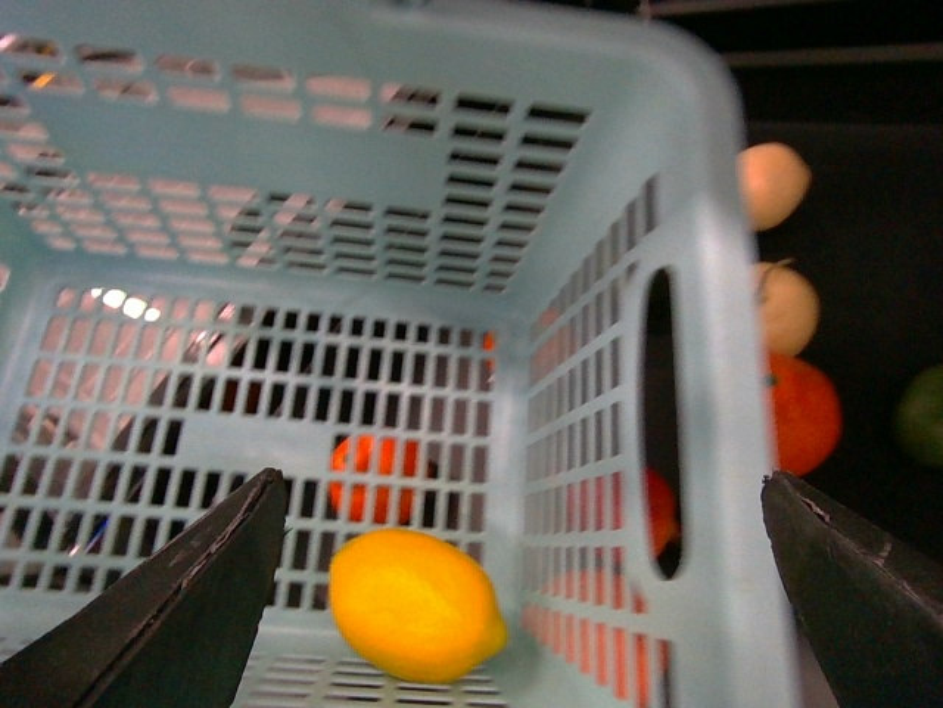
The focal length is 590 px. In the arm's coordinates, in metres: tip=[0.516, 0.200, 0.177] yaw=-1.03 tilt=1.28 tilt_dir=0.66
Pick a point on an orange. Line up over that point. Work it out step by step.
Orange: pixel (803, 397)
Where the gripper would land: (640, 685)
Error right in the image ≈ 0.125 m
Error up in the image ≈ 0.200 m
Image right, in the arm's axes = (cos(yaw), sin(yaw)) = (cos(-1.03), sin(-1.03)) = (0.515, -0.857)
Image up, in the arm's axes = (-sin(yaw), cos(yaw)) = (0.857, 0.515)
Move = error right × image right + error up × image up = 0.125 × (0.515, -0.857) + 0.200 × (0.857, 0.515) = (0.236, -0.004) m
Target = tip + move = (0.516, 0.200) + (0.236, -0.004) = (0.752, 0.196) m
Distance to move = √(0.236² + (-0.004)²) = 0.236 m
Lined up before the move (within 0.02 m)? 0.236 ≥ 0.02, so no
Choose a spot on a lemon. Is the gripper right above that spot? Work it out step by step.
Lemon: pixel (414, 604)
Where the gripper would land: (640, 685)
Error right in the image ≈ -0.094 m
Error up in the image ≈ 0.043 m
Image right, in the arm's axes = (cos(yaw), sin(yaw)) = (cos(-1.03), sin(-1.03)) = (0.515, -0.857)
Image up, in the arm's axes = (-sin(yaw), cos(yaw)) = (0.857, 0.515)
Move = error right × image right + error up × image up = -0.094 × (0.515, -0.857) + 0.043 × (0.857, 0.515) = (-0.012, 0.103) m
Target = tip + move = (0.516, 0.200) + (-0.012, 0.103) = (0.504, 0.303) m
Distance to move = √((-0.012)² + 0.103²) = 0.104 m
Lined up (within 0.02 m)? 0.104 ≥ 0.02, so no
